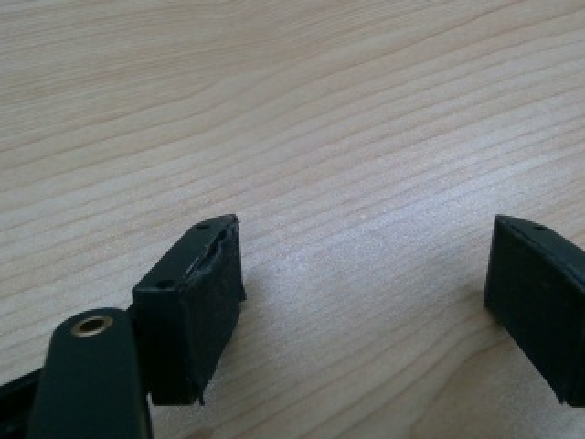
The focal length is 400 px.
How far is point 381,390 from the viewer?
93 mm

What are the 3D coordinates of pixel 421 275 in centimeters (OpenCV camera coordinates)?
(3.6, 1.5, 10.7)

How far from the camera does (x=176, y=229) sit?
120 mm

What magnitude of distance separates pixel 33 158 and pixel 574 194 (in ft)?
0.572

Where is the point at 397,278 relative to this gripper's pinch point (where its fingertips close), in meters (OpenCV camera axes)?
(0.010, 0.009, -0.006)

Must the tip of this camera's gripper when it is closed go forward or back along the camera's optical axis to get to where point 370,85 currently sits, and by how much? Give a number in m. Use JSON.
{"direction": "forward", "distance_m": 0.032}

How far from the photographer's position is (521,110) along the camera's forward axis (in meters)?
0.133

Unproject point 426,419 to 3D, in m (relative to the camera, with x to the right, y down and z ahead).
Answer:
(0.031, 0.046, 0.089)

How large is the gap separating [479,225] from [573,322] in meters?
0.056

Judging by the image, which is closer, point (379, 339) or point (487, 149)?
point (379, 339)

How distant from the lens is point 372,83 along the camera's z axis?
0.476ft

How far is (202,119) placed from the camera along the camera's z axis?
0.464 ft

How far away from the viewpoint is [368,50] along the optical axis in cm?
15.5

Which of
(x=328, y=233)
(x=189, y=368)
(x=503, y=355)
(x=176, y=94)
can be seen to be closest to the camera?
(x=189, y=368)

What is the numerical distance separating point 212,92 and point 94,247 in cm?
6.8

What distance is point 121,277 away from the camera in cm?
11.3

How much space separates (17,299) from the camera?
4.43 inches

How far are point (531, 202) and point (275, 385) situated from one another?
0.299 ft

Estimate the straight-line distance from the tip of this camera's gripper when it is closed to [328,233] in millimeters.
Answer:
10

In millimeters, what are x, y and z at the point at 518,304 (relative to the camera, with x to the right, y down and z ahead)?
(45, 17, 75)

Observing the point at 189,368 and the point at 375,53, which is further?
the point at 375,53

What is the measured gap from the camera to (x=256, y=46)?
15.9 cm

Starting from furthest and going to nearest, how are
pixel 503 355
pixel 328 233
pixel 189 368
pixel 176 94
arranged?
pixel 176 94
pixel 328 233
pixel 503 355
pixel 189 368

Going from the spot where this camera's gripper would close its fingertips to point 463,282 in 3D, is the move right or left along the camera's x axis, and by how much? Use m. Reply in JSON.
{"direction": "right", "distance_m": 0.027}

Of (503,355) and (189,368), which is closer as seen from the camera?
(189,368)

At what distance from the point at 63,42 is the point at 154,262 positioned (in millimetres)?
113

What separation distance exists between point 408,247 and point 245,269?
1.82 inches
